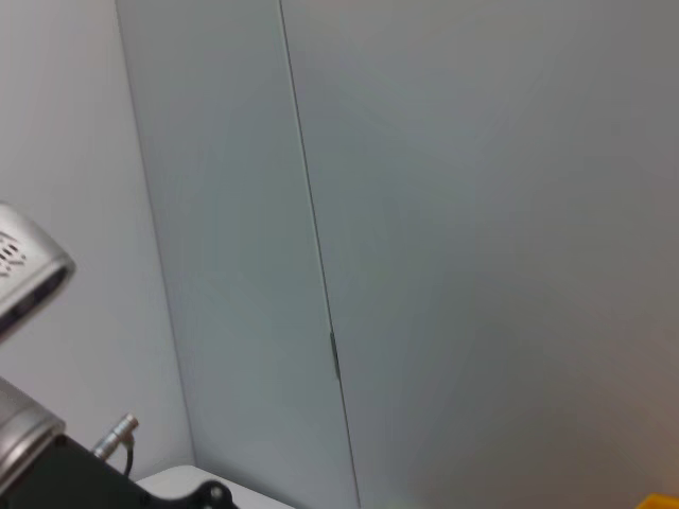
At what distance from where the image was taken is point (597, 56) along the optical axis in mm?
389

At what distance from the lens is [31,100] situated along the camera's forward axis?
2.710ft

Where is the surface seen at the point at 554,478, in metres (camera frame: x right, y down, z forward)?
(0.149, 0.161, 0.466)

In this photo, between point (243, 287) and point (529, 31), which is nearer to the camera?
point (529, 31)

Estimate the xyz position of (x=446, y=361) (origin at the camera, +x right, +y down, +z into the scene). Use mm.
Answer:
(81, 86, 527)

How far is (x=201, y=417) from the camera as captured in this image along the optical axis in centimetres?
91.9

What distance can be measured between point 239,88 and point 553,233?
39.6 centimetres

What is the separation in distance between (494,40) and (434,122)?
0.076m

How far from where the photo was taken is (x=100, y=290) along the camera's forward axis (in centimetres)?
88.0

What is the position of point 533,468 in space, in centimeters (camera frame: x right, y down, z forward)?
(13.8, 15.7, 47.9)

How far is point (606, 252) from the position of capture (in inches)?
16.00

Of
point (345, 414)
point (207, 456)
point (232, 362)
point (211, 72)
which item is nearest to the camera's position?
point (345, 414)

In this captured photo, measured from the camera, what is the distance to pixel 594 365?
42.6 cm

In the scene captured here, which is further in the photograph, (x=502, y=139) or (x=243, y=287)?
(x=243, y=287)

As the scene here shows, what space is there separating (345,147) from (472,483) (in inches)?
11.98

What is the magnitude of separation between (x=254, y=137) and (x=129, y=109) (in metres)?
0.317

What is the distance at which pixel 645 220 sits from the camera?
38.5cm

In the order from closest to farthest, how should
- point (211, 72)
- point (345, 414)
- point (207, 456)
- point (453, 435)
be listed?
point (453, 435) → point (345, 414) → point (211, 72) → point (207, 456)

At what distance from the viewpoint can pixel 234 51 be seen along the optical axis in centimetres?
68.1

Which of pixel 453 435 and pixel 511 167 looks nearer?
pixel 511 167

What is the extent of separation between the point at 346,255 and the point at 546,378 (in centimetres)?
22.0

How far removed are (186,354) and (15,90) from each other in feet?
1.345

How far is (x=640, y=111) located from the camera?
376mm
